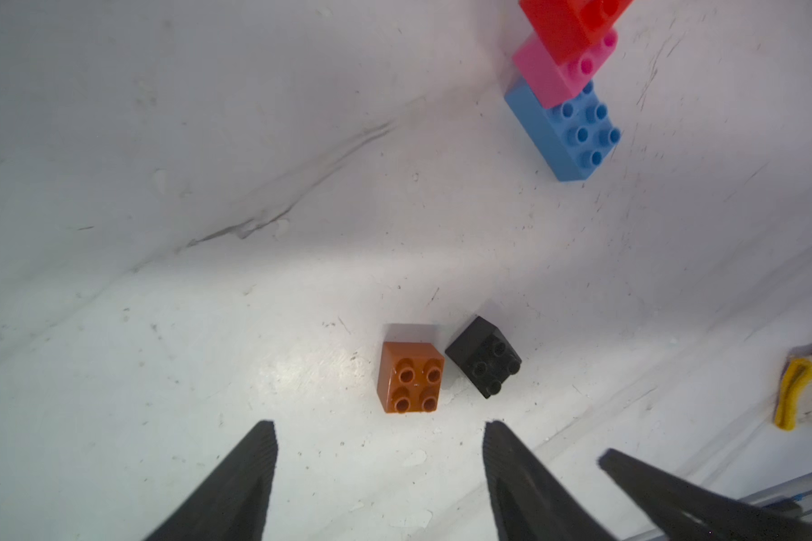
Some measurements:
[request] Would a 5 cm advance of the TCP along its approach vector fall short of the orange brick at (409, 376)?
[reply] yes
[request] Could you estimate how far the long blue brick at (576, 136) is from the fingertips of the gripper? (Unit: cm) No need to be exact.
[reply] 17 cm
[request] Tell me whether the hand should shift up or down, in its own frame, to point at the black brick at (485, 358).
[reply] down
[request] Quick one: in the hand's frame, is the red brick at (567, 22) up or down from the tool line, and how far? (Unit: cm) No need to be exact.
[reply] up 11 cm
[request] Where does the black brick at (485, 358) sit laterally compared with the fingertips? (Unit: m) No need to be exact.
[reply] right 0.06 m
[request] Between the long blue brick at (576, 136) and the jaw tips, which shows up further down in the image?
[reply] the jaw tips
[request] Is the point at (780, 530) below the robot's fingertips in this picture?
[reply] yes
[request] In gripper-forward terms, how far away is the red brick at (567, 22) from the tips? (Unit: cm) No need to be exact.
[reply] 9 cm
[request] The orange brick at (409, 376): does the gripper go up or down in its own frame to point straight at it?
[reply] down
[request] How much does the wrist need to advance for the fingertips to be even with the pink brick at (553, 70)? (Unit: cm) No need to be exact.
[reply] 10 cm
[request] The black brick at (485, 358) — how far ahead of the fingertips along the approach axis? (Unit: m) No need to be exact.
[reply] 0.07 m
